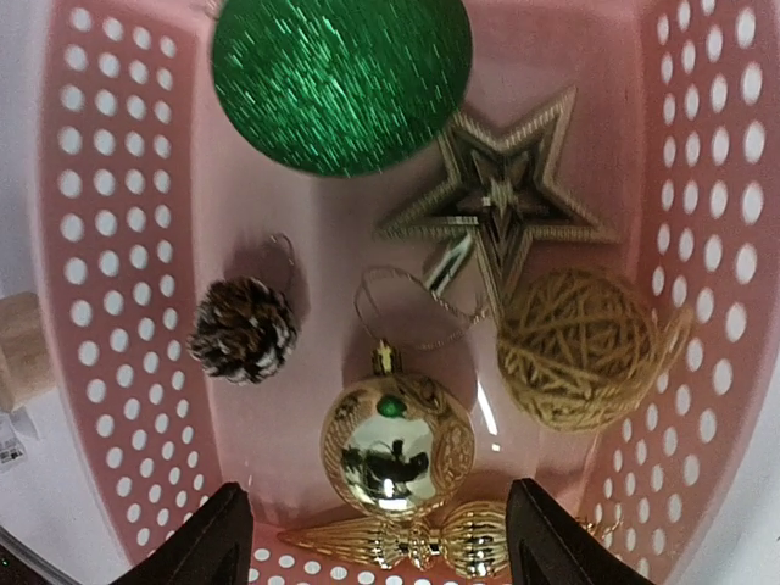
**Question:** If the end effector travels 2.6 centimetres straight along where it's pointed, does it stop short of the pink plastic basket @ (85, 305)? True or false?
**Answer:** True.

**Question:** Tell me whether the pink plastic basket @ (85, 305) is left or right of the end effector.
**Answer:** The answer is left.

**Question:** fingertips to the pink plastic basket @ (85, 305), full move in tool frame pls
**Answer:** The gripper should go 10.3 centimetres left, 3.0 centimetres up and 4.9 centimetres forward.

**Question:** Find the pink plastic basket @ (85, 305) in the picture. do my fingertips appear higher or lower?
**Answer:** The fingertips are lower in the picture.

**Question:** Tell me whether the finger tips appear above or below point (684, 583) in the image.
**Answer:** In the image, the finger tips are above point (684, 583).

